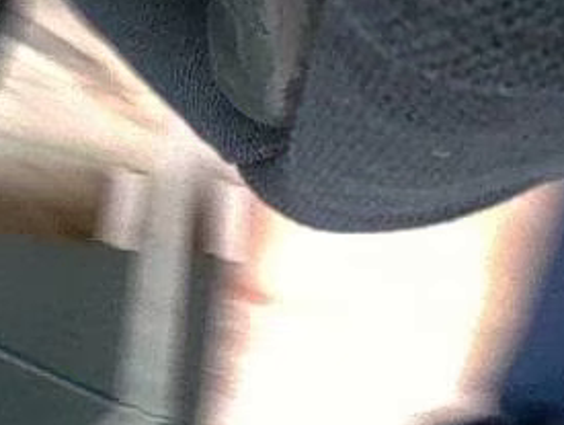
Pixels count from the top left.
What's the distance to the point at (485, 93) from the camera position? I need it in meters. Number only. 0.077
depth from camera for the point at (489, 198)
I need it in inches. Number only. 3.8
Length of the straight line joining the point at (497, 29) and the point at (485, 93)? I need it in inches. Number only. 0.3
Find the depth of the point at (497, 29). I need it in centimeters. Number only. 7.0
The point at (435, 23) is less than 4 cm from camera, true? no
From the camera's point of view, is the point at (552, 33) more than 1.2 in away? yes
